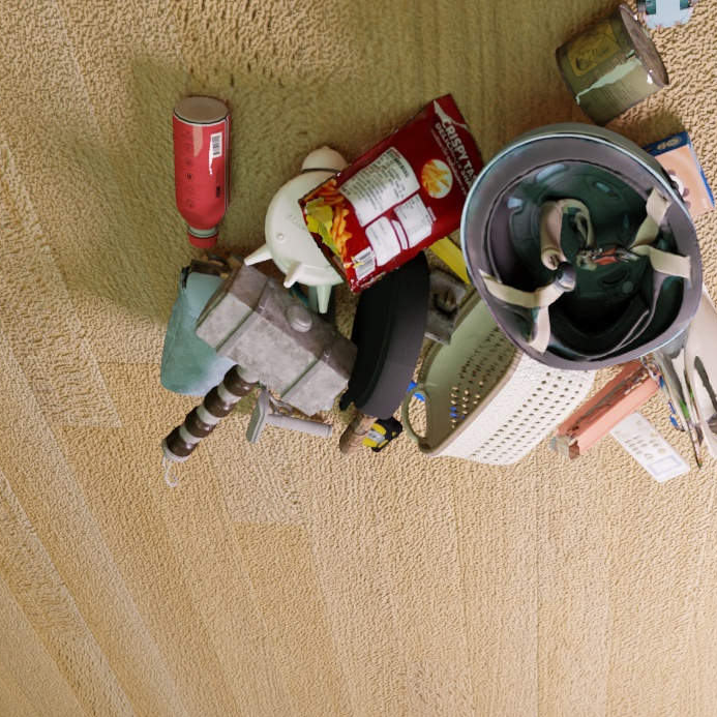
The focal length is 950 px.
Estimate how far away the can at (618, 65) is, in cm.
91.9
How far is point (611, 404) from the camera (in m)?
1.134
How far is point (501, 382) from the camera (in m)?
1.080
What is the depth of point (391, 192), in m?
0.985
